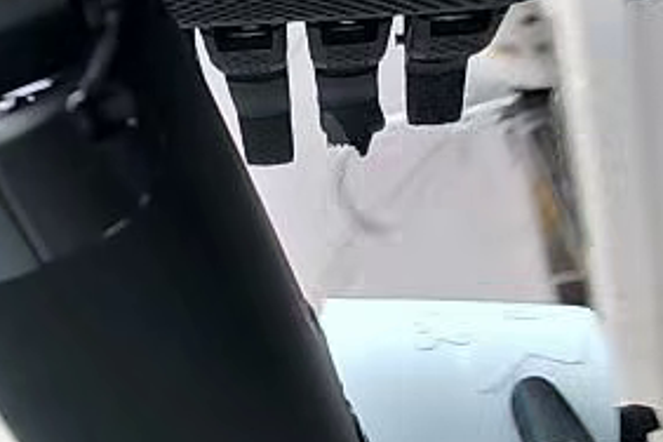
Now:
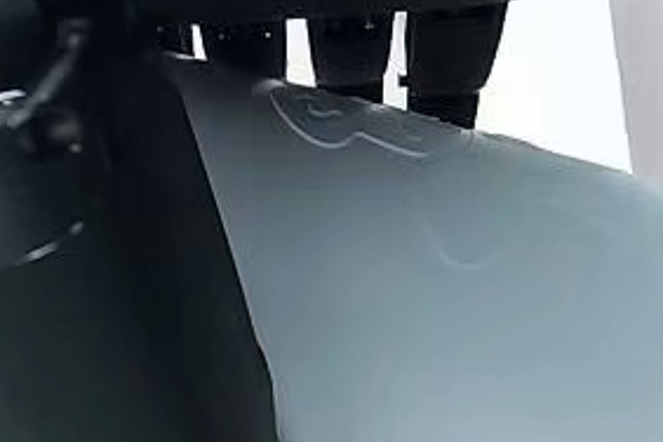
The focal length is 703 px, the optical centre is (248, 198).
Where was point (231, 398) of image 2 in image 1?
on the gripper
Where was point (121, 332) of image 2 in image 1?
on the gripper
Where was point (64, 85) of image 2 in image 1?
on the gripper
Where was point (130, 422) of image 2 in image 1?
on the gripper
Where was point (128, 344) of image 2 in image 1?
on the gripper
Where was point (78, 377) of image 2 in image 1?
on the gripper
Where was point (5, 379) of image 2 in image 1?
on the gripper
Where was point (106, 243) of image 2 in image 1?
on the gripper
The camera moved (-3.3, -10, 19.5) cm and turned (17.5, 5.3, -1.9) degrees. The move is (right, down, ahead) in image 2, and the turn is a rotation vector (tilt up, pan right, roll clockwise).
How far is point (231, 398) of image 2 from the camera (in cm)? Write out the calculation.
Same point in image 1: it moves with the camera, so can't triangulate
Estimated depth ~ 7.3 cm
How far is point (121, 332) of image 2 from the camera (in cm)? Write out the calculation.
Same point in image 1: it moves with the camera, so can't triangulate
Estimated depth ~ 6.2 cm
